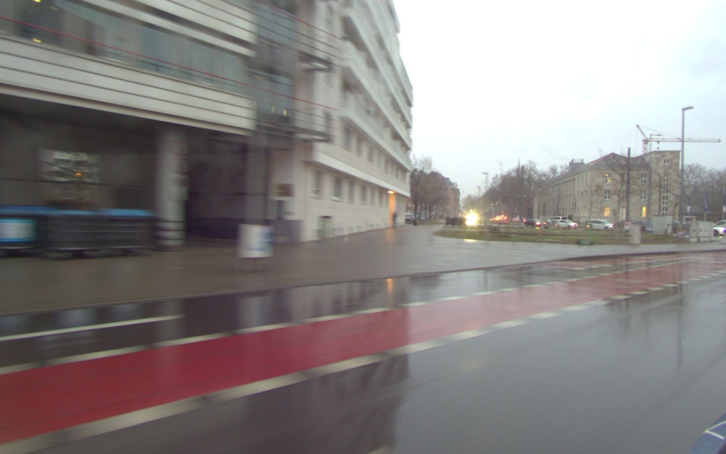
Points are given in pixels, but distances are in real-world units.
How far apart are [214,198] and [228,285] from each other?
13.4 m

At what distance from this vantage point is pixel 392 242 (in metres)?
21.3

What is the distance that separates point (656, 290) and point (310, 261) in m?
9.27

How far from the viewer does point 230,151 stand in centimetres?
2141

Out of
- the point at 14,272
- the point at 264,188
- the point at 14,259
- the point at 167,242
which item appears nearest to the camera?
the point at 14,272

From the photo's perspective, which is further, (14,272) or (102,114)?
(102,114)

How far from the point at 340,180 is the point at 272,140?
840cm

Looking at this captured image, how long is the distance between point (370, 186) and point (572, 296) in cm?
2788

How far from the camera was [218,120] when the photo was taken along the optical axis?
15896 mm

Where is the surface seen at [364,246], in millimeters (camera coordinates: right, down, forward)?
(57, 819, 19003)

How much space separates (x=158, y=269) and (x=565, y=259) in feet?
48.4

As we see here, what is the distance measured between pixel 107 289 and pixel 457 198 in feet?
228

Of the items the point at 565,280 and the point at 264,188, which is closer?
the point at 565,280

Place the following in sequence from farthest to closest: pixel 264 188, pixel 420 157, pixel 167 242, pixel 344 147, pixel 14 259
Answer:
pixel 420 157, pixel 344 147, pixel 264 188, pixel 167 242, pixel 14 259

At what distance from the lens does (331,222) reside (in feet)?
81.5

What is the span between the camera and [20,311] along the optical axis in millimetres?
6980

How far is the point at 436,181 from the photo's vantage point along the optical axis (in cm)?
7691

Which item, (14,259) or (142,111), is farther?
(142,111)

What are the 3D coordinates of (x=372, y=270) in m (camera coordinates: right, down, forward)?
(0.27, 1.22, 12.61)

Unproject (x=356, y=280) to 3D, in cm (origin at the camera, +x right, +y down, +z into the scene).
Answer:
(-16, 132, 1102)

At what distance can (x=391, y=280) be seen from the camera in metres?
10.9

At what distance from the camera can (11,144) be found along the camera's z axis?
1525 centimetres

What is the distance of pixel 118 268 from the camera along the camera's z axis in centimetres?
1128
